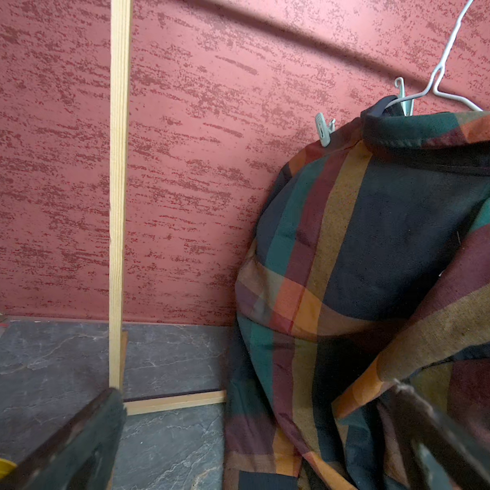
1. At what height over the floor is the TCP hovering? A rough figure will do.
351 mm
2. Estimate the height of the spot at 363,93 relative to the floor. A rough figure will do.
489 mm
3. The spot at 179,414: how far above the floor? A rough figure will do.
0 mm
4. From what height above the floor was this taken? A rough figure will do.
435 mm
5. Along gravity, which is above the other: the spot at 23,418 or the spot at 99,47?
the spot at 99,47
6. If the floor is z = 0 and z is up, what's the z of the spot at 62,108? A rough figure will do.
345 mm
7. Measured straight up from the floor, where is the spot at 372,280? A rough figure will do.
316 mm
